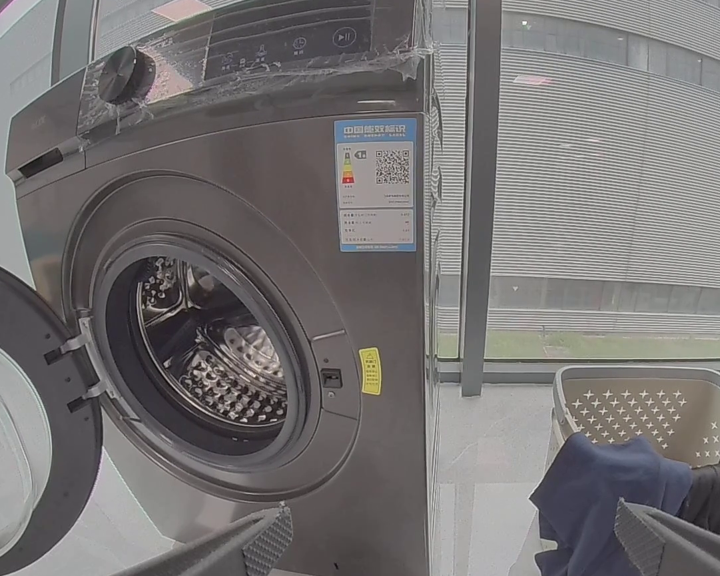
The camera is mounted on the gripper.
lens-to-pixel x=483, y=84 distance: 763 millimetres
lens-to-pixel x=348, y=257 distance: 308 millimetres
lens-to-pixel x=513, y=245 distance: 998 millimetres
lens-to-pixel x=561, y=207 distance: 928 millimetres
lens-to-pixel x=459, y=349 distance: 1108 millimetres
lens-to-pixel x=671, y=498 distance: 254 millimetres
